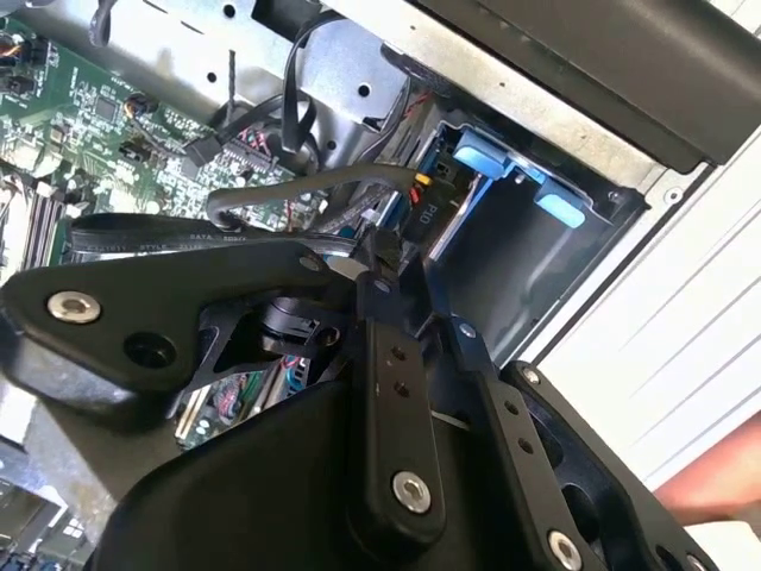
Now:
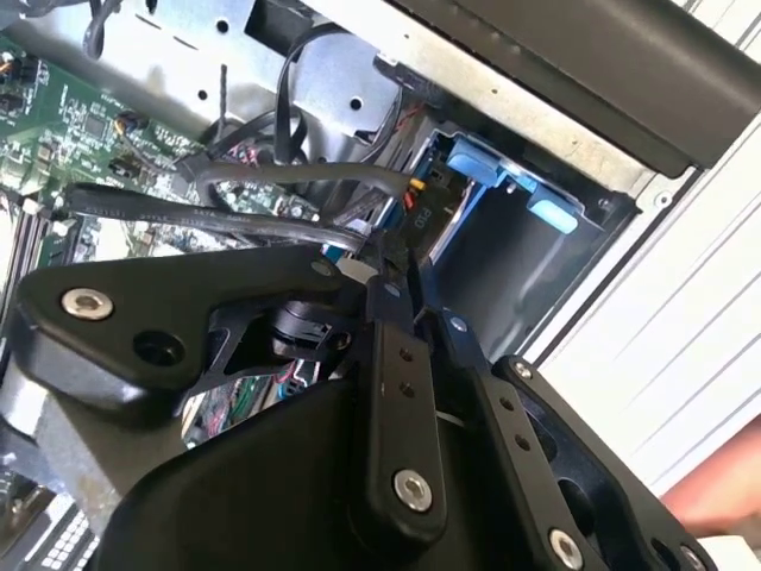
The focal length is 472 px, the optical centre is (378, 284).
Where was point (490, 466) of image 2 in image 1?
on the gripper
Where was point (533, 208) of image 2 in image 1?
[540, 202]
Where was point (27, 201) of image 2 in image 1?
[41, 184]
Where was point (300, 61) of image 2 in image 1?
[308, 46]
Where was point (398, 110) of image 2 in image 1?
[407, 96]
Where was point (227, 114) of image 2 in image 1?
[236, 97]
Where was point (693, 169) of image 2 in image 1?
[706, 165]
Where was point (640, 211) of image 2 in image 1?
[649, 206]
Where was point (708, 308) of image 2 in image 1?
[721, 298]
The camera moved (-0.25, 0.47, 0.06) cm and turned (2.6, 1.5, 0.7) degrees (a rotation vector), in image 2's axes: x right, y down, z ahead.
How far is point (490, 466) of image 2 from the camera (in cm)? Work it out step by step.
Same point in image 1: it moves with the camera, so can't triangulate
Depth by eye ~ 7.8 cm
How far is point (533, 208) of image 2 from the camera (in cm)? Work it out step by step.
Same point in image 1: (540, 202)
Lens distortion: small
Without the rotation = (540, 202) rotated by (-2.6, -1.5, -0.7) degrees = (524, 223)
Parallax in y = 223 - 208 = 15 px
Pixels from centre = 223 - 284 = -61 px
Depth = (focal length * move down - pixels from centre * move ahead) / parallax = (472 * 0.47 - (-61) * 0.06) / 15 = (221.84 - (-3.66)) / 15 = 225.5 / 15 = 15.0 cm
